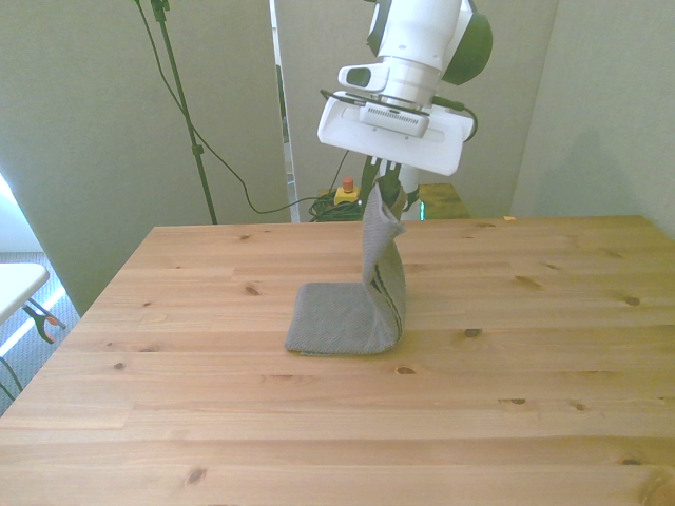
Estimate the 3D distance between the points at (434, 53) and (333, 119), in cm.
15.2
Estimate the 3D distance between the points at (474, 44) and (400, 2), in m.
0.140
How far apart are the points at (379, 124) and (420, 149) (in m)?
0.065
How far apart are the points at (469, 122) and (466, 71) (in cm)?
10.3
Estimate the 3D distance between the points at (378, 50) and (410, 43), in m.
0.099
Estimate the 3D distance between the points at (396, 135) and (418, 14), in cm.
14.4
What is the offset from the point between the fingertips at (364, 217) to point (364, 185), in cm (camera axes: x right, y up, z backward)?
-0.2, 4.5, 2.6
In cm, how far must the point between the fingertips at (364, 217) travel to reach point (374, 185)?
5.4
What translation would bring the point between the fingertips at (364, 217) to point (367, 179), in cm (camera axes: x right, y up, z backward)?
0.3, 5.2, 2.9
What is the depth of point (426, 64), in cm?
50.7
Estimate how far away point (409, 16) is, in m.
0.491
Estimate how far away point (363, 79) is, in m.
0.529
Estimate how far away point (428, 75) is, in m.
0.514
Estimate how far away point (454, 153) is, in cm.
55.0
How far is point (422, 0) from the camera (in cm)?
48.3
